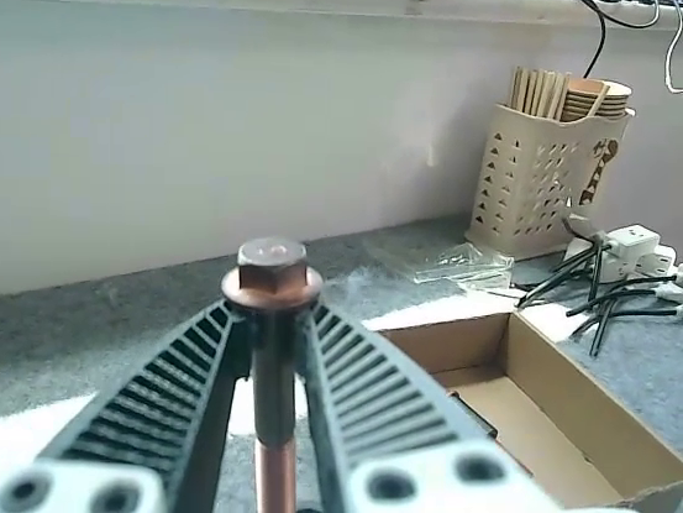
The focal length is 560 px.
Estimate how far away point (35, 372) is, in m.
0.390
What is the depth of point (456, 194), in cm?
69.2
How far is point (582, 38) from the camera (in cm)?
68.3
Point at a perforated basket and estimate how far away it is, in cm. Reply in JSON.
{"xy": [544, 166], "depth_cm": 56.5}
